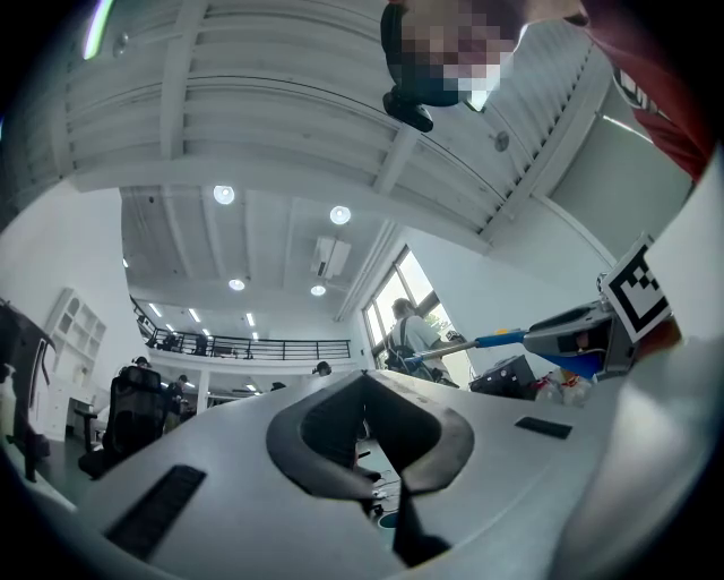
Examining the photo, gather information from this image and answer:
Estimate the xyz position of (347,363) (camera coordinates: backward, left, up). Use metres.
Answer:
(-7.093, 0.667, -3.306)

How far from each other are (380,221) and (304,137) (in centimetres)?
483.3

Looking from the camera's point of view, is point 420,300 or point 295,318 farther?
point 295,318

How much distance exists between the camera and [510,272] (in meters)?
2.22

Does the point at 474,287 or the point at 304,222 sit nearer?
the point at 474,287

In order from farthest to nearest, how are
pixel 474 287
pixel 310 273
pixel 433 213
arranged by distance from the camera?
1. pixel 310 273
2. pixel 474 287
3. pixel 433 213

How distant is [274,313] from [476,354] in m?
7.47

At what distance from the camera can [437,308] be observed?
4.15 m

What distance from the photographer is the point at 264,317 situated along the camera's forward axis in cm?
683.5

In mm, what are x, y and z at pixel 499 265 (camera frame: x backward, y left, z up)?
(-2404, -2250, 353)

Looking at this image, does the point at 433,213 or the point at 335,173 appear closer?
the point at 335,173

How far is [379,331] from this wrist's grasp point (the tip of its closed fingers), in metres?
6.61

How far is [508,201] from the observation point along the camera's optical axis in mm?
2151

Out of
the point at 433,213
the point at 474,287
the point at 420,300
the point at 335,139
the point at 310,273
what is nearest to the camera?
the point at 335,139

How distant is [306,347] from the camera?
7.03 meters

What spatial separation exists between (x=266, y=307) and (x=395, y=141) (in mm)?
7676

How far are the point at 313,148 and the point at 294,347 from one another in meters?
7.10

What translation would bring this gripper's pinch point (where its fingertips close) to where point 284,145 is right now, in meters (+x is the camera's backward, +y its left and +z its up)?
(-1.132, 0.734, 1.360)

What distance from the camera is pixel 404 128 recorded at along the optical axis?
1243 mm

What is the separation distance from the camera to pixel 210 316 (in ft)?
18.86

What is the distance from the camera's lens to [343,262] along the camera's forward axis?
6.43 m

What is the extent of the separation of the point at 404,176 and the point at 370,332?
6247 mm

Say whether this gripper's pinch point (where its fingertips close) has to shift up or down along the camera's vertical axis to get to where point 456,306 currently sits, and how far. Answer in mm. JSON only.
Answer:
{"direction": "down", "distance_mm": 331}

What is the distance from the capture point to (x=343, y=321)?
8.56m

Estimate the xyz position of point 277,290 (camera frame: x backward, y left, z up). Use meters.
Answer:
(-7.672, 4.052, -0.171)

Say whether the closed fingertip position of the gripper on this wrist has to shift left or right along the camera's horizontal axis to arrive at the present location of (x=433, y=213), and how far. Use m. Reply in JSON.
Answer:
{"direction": "right", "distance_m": 0.900}

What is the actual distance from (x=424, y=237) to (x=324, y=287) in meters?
4.53
